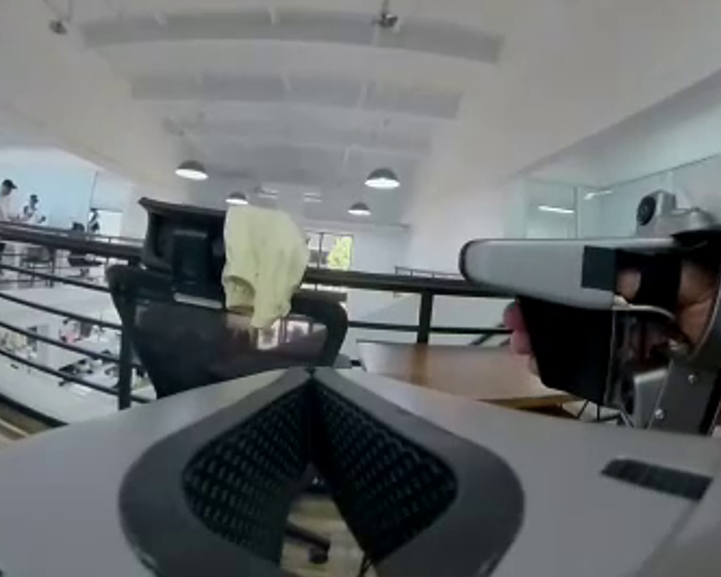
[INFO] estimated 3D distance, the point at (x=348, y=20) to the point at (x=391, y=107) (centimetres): 151
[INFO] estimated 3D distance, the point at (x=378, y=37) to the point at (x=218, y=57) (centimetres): 208
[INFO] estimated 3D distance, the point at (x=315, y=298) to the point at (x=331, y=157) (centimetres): 536
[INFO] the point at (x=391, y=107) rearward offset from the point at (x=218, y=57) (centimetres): 88
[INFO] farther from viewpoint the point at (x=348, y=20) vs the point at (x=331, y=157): point at (x=331, y=157)
